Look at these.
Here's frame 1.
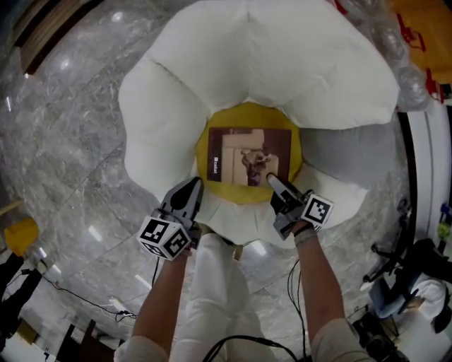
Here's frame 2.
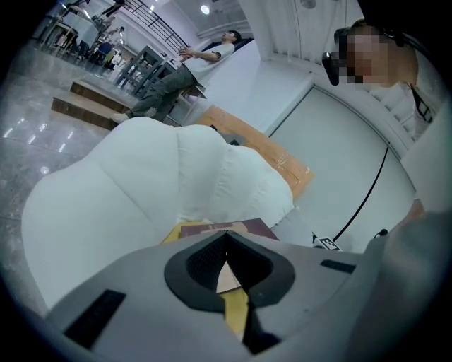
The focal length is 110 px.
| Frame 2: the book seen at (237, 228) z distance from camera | 26.6 cm. |
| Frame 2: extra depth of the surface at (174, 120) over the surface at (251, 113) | 23.0 cm. |
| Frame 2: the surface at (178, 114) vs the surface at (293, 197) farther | The surface at (178, 114). |
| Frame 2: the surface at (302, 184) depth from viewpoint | 105.9 cm. |
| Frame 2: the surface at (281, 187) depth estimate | 46.8 cm. |
